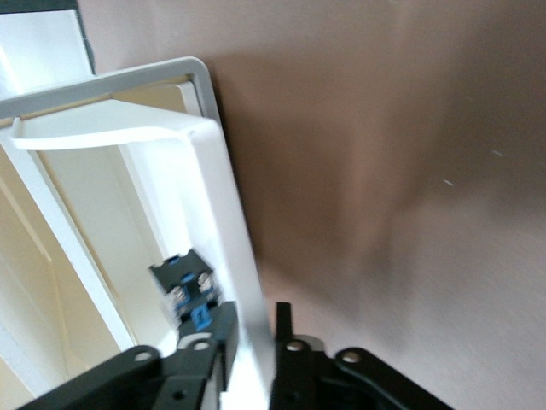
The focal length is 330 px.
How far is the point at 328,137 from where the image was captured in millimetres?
208

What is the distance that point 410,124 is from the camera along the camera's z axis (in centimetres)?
16.0

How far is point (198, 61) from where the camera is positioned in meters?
0.277

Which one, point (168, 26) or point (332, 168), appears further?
point (168, 26)

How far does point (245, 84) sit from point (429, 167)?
0.160 meters

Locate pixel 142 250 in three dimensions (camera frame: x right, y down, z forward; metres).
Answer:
(-0.125, 0.039, 0.309)

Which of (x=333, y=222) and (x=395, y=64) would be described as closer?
(x=395, y=64)

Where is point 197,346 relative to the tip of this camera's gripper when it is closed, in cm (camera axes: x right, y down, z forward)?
(-1.8, -1.3, -4.6)

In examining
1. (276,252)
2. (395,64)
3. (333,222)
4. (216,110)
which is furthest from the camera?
(276,252)

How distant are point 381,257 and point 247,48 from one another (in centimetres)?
17.5

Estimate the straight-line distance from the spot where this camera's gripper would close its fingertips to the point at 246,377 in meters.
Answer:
0.042

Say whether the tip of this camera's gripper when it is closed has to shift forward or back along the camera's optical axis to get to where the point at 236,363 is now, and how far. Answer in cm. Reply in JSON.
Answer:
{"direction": "forward", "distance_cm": 2.5}

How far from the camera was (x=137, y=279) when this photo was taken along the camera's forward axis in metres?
0.316

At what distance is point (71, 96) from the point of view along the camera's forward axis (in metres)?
0.229

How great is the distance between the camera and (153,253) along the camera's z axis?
31.7 cm

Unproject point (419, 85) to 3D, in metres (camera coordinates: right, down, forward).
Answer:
(0.065, -0.056, 0.149)

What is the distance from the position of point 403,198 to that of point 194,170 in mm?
114

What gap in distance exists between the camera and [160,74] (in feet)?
0.860

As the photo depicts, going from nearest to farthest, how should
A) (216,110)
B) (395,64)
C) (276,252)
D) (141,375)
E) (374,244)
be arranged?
(141,375), (395,64), (374,244), (216,110), (276,252)

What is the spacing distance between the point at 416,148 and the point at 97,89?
0.219m

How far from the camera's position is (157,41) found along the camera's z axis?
36.6 centimetres

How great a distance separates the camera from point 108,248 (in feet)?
0.946

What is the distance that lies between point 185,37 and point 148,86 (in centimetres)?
8.1

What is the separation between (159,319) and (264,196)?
17.5 centimetres

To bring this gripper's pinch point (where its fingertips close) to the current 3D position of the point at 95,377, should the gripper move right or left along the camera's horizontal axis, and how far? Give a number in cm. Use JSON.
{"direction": "left", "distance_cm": 4.4}

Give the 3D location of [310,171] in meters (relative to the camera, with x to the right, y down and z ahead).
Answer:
(0.024, -0.027, 0.236)

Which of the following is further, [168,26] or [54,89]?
[168,26]
